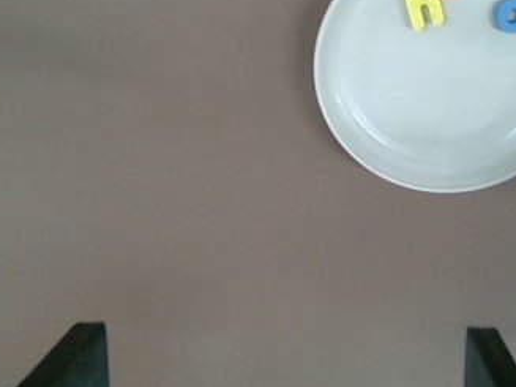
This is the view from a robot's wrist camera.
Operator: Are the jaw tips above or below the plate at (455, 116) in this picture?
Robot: In the picture, the jaw tips are below the plate at (455, 116).
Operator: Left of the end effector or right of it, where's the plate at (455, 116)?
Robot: Right, I think.
